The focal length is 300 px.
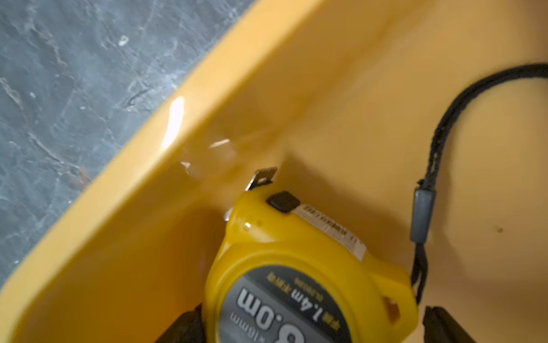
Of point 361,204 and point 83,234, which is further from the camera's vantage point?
point 361,204

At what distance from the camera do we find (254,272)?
0.083m

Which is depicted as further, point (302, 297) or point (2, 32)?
point (2, 32)

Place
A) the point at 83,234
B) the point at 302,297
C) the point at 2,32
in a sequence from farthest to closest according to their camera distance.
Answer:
the point at 2,32, the point at 302,297, the point at 83,234

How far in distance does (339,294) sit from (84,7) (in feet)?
0.417

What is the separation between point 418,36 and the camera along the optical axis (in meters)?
0.089

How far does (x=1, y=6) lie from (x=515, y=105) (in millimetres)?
186

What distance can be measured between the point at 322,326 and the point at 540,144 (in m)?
0.086

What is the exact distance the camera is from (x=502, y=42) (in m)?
0.084

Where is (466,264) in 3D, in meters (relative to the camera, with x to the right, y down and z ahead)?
(0.069, 0.031, 0.102)

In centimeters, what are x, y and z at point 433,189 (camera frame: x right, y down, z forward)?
(5.2, 0.6, 9.4)

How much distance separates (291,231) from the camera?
8.2cm

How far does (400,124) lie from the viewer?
0.317ft

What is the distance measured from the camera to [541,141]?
0.087 meters

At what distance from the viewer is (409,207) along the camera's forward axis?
0.102m

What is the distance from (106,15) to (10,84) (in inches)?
1.99

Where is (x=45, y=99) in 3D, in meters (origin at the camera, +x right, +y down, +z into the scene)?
(-0.089, -0.027, 0.131)

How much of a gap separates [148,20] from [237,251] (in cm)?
8.3

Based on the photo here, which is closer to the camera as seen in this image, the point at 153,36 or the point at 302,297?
the point at 302,297

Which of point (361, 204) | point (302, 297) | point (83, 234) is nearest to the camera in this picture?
point (83, 234)

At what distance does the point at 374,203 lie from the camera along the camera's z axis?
4.13 inches

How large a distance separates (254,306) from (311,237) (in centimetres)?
2.3

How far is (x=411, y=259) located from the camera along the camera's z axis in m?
0.106
